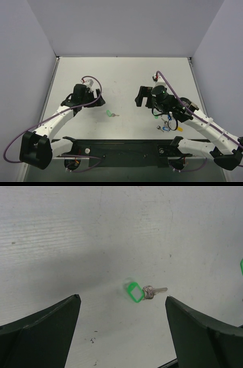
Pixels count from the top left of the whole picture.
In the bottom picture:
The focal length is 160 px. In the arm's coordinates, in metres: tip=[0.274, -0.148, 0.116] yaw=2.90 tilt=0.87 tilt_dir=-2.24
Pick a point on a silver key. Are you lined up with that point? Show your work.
Silver key: pixel (156, 290)
Spot straight below the gripper: (95, 284)
Offset right in the picture ≈ 0.112 m
Offset up in the picture ≈ -0.018 m
Picture right, in the arm's axes = (cos(yaw), sin(yaw)) = (cos(2.90), sin(2.90)) = (-0.971, 0.239)
Picture up, in the arm's axes = (-sin(yaw), cos(yaw)) = (-0.239, -0.971)
Move = offset right · picture right + offset up · picture up = 0.112 · (-0.971, 0.239) + (-0.018) · (-0.239, -0.971) = (-0.104, 0.044) m
New position = tip + move = (0.274, -0.148) + (-0.104, 0.044) = (0.170, -0.104) m
Length of the move = √((-0.104)² + 0.044²) = 0.113 m
Lined up (within 0.02 m)? 0.113 ≥ 0.02, so no
